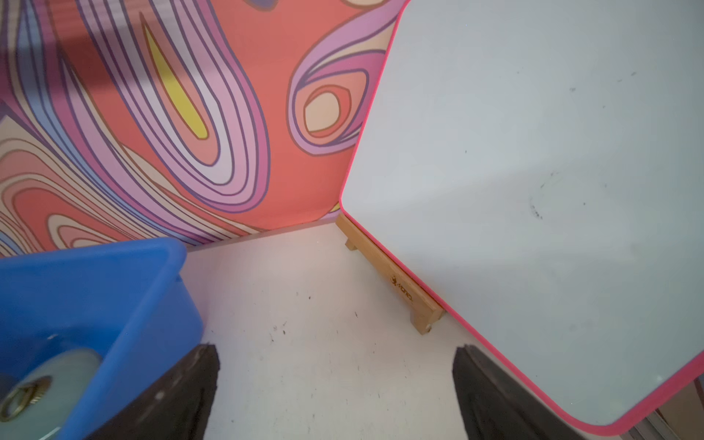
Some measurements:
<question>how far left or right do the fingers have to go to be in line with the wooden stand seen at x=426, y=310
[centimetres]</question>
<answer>Right by 8.7 cm.</answer>
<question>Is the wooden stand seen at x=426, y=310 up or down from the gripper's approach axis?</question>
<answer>Down.</answer>
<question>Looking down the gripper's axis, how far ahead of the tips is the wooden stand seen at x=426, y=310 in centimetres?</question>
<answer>12.8 cm.</answer>
